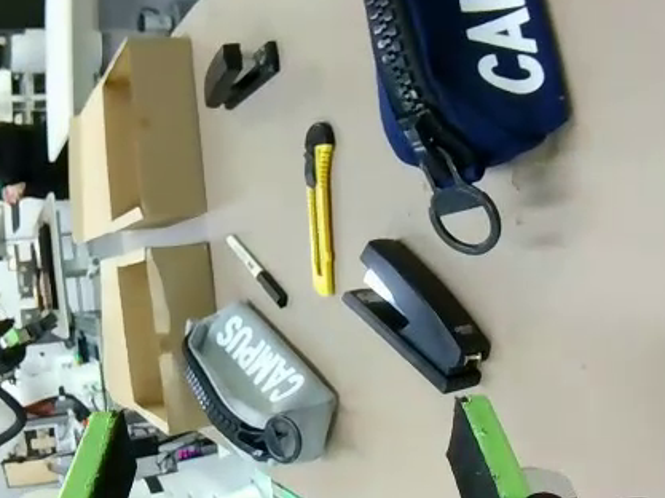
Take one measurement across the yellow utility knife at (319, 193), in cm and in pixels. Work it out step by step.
True span ≈ 14.7 cm
Edge pixels: (319, 123), (319, 294)
Span in the image = 294 - 123 = 171 px
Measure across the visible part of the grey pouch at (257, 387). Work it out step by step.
True span ≈ 10.2 cm
Edge pixels: (216, 427), (293, 353)
Span in the image = √((293 - 216)² + (427 - 353)²) = 107 px
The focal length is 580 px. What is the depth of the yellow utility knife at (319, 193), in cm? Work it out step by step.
Depth = focal length × true span / span in the image = 580 × 14.7 / 171 = 49.9 cm
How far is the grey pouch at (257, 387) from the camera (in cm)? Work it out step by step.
Depth = focal length × true span / span in the image = 580 × 10.2 / 107 = 55.3 cm
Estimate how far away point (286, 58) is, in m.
0.525
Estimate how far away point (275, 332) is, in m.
0.592
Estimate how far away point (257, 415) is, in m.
0.489
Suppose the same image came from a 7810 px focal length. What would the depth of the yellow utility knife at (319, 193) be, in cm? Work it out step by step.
Depth = focal length × true span / span in the image = 7810 × 14.7 / 171 = 671.4 cm
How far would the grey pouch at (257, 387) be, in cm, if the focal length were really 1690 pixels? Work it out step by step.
Depth = focal length × true span / span in the image = 1690 × 10.2 / 107 = 161.1 cm
